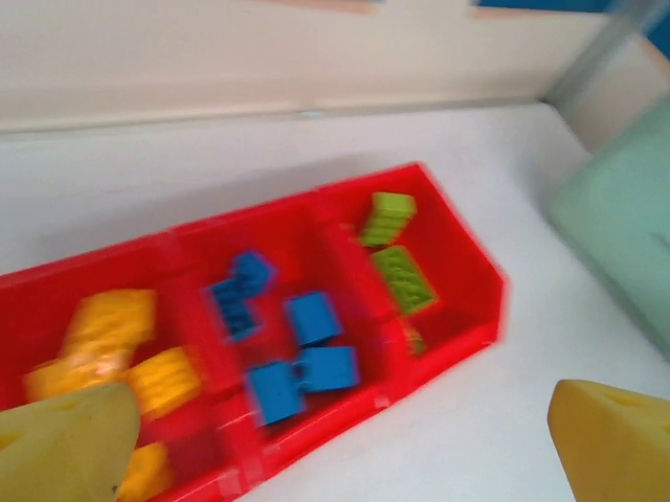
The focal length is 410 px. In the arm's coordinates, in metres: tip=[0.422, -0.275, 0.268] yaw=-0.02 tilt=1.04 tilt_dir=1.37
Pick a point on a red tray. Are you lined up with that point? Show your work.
Red tray: pixel (199, 429)
Spot straight below the gripper: (249, 472)
Offset right in the image ≈ -0.035 m
Offset up in the image ≈ 0.030 m
Image right, in the arm's axes = (cos(yaw), sin(yaw)) = (cos(-0.02), sin(-0.02)) = (1.000, -0.020)
Image up, in the arm's axes = (-sin(yaw), cos(yaw)) = (0.020, 1.000)
Move = offset right × image right + offset up × image up = -0.035 × (1.000, -0.020) + 0.030 × (0.020, 1.000) = (-0.034, 0.031) m
Target = tip + move = (0.422, -0.275) + (-0.034, 0.031) = (0.388, -0.244) m
Length of the move = √((-0.034)² + 0.031²) = 0.046 m
Lined up (within 0.02 m)? 0.046 ≥ 0.02, so no
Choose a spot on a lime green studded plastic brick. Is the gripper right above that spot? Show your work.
Lime green studded plastic brick: pixel (412, 292)
Spot straight below the gripper: (249, 472)
Offset right in the image ≈ 0.138 m
Offset up in the image ≈ 0.154 m
Image right, in the arm's axes = (cos(yaw), sin(yaw)) = (cos(-0.02), sin(-0.02)) = (1.000, -0.020)
Image up, in the arm's axes = (-sin(yaw), cos(yaw)) = (0.020, 1.000)
Move = offset right × image right + offset up × image up = 0.138 × (1.000, -0.020) + 0.154 × (0.020, 1.000) = (0.141, 0.151) m
Target = tip + move = (0.422, -0.275) + (0.141, 0.151) = (0.563, -0.124) m
Length of the move = √(0.141² + 0.151²) = 0.207 m
Lined up (within 0.02 m)? 0.207 ≥ 0.02, so no
